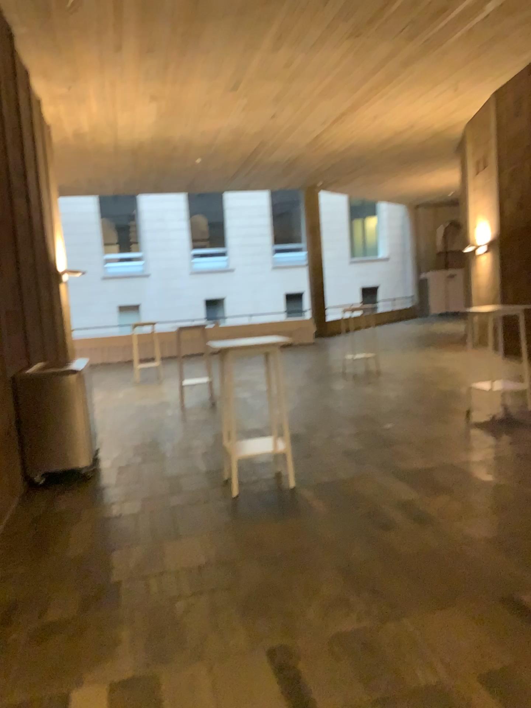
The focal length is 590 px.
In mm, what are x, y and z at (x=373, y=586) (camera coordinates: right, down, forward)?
(562, 1237, 3045)

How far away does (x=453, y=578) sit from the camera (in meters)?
3.06

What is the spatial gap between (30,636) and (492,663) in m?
2.09

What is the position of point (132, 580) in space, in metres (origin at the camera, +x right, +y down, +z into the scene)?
(-0.74, 1.31, 3.30)

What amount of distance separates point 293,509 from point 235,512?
0.42 metres

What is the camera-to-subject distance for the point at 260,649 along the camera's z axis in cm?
256

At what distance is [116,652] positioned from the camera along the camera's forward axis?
8.61ft

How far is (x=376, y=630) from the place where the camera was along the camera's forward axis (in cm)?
264

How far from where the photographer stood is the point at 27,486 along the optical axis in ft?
16.4

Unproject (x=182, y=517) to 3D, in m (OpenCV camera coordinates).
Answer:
(-0.58, 1.22, 4.22)

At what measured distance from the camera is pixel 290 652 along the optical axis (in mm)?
2520

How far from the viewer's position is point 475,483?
441 cm

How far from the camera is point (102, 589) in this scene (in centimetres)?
323

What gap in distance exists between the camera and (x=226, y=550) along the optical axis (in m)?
3.62
